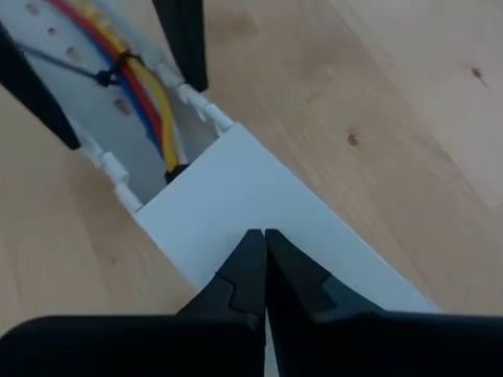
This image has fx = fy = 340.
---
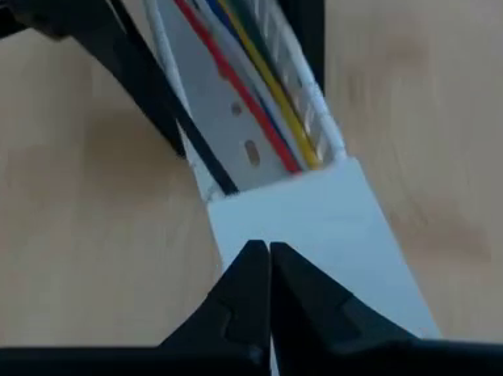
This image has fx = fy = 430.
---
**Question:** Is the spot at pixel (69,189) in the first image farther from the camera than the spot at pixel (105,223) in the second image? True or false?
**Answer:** false

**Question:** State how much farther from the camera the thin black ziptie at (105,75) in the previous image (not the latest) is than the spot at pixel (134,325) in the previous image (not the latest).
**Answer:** 8.5 cm

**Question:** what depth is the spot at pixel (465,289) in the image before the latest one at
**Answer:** 14.9 cm

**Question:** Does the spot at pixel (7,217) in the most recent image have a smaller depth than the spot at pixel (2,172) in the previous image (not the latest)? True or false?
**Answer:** false

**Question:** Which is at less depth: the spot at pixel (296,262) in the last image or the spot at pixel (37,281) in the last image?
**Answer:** the spot at pixel (296,262) in the last image

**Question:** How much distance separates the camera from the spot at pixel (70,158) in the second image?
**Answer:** 20.3 cm

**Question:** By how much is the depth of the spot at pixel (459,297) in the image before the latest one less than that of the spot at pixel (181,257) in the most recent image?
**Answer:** 3.3 cm

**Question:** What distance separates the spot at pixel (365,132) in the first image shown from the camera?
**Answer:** 16.4 cm

